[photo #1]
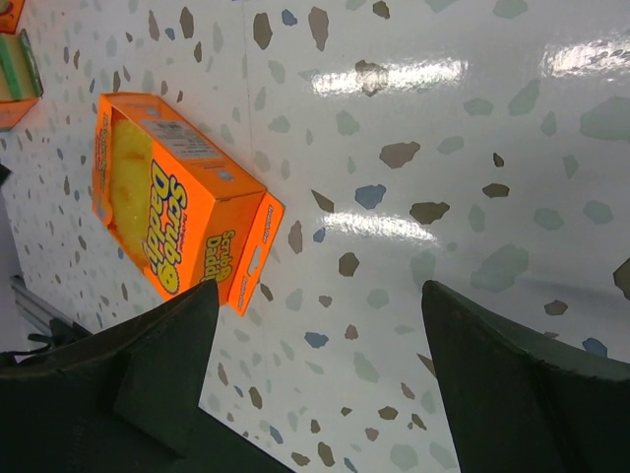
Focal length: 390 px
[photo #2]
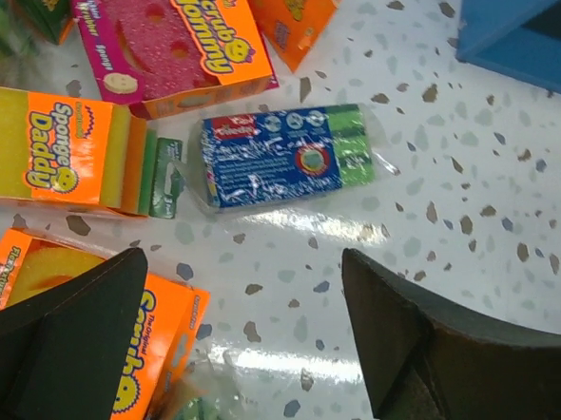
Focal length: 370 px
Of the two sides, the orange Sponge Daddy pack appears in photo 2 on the left.
